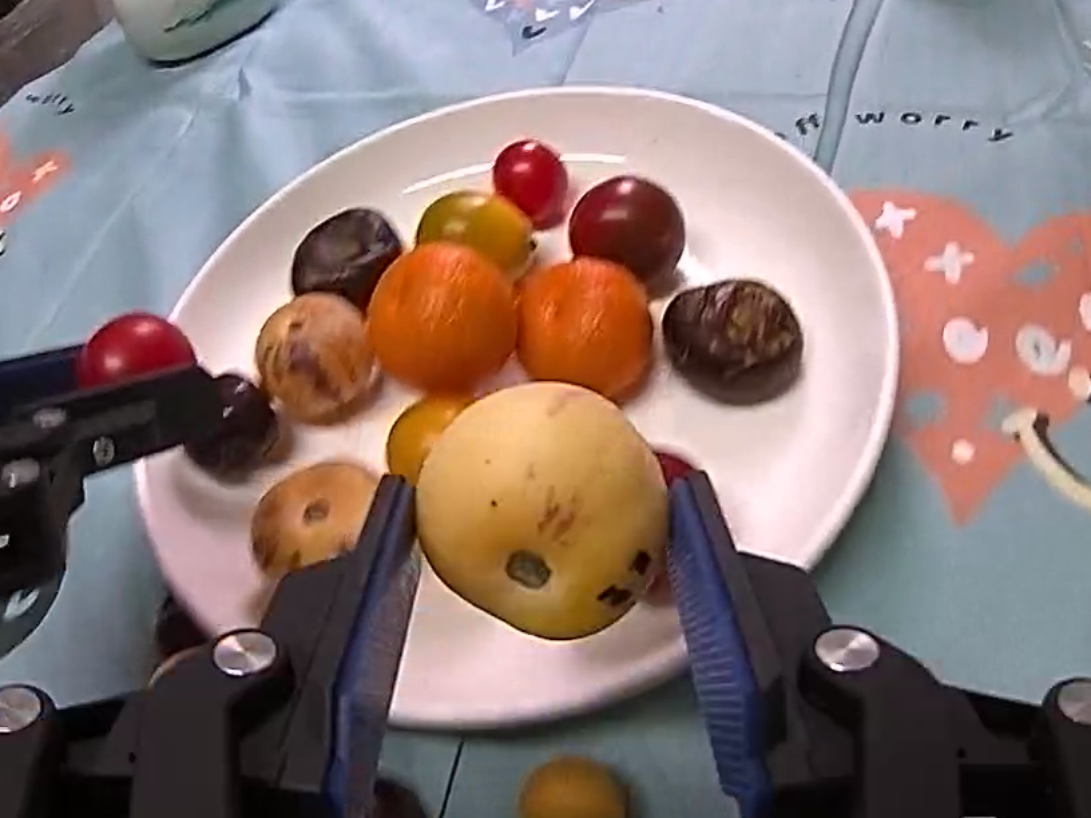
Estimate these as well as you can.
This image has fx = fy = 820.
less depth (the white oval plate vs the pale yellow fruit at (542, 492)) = the pale yellow fruit
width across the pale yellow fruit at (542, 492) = 37 millimeters
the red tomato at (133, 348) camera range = 177 millimeters
